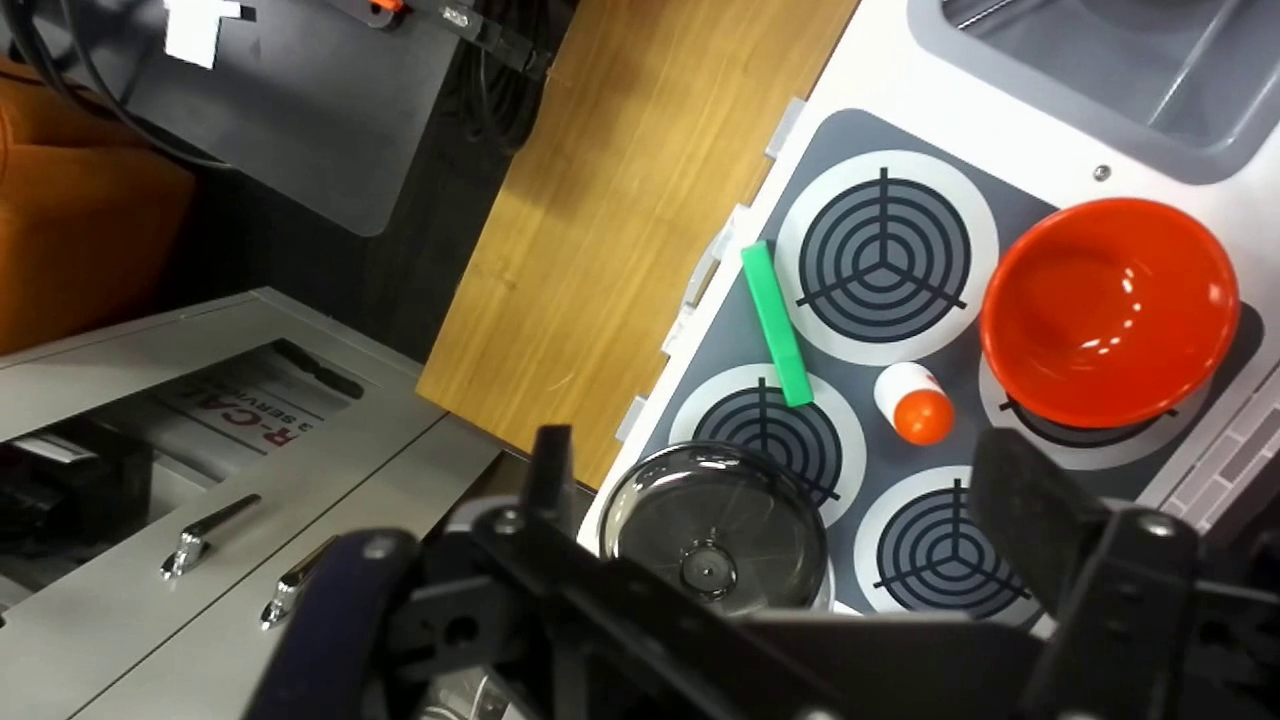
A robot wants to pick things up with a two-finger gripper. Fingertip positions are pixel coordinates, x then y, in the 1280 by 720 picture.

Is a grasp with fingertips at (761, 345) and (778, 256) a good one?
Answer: No

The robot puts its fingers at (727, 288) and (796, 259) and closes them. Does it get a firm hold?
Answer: Yes

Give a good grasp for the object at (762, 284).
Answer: [[745, 330], [808, 310]]

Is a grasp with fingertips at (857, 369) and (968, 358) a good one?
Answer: No

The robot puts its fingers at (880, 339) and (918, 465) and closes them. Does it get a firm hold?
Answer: Yes

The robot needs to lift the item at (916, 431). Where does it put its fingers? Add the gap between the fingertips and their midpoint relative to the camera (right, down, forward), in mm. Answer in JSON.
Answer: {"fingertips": [[868, 425], [956, 374]], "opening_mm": 52, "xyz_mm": [145, 20, 391]}

